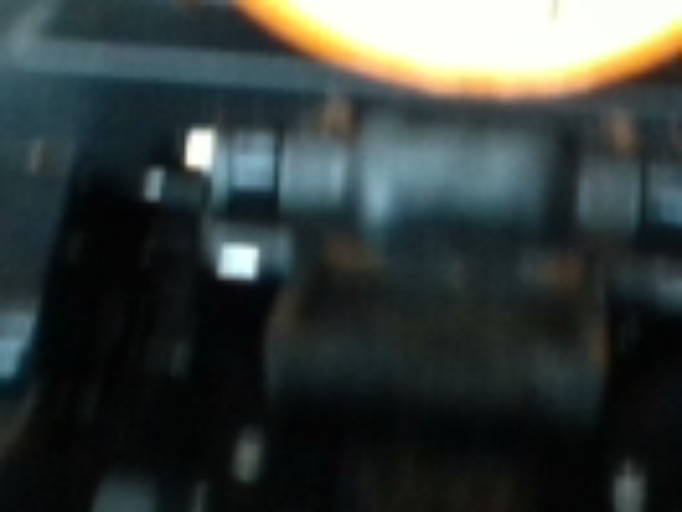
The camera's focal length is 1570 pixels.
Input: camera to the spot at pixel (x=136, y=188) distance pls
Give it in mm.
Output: I'd estimate 183 millimetres.
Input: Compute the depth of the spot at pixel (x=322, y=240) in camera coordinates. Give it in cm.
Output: The spot at pixel (x=322, y=240) sits about 16.4 centimetres away.
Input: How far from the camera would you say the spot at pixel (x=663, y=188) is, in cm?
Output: It's 16.2 centimetres away.
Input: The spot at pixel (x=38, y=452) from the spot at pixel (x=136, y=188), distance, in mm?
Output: Close to 36 millimetres.
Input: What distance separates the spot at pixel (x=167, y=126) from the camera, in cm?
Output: About 16.6 centimetres.
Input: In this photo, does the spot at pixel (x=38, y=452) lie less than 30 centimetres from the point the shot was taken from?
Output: Yes.
